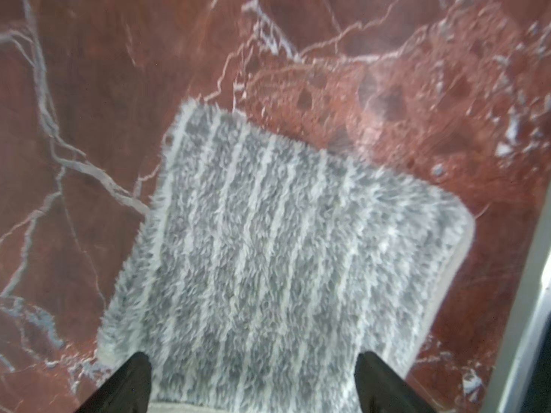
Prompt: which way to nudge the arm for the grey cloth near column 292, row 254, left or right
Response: I'm going with right.

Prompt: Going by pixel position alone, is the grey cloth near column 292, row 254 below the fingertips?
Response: No.

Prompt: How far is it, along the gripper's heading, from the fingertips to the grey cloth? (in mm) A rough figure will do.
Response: About 37 millimetres along the axis.

